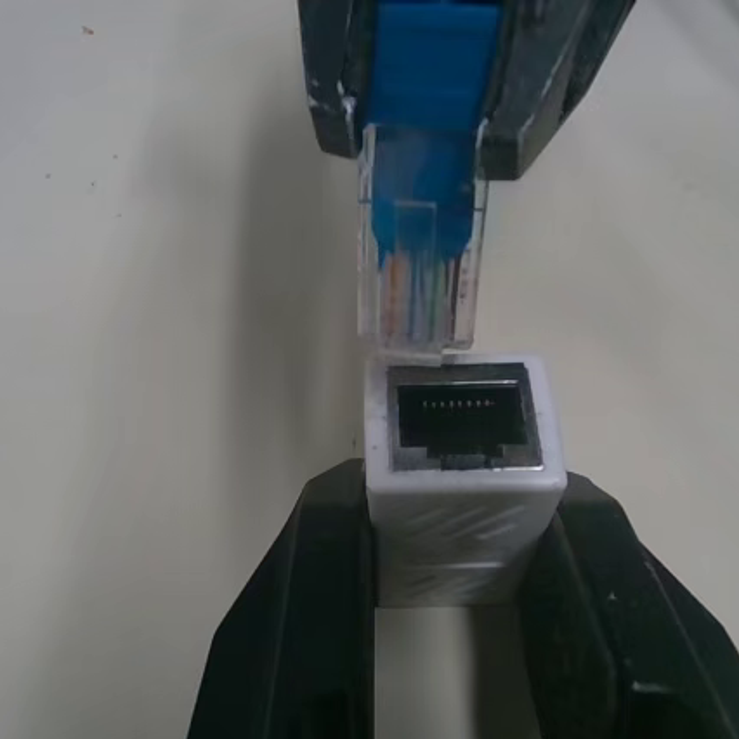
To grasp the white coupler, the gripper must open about 2.1 cm.
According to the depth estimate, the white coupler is 7.4 cm from the camera.
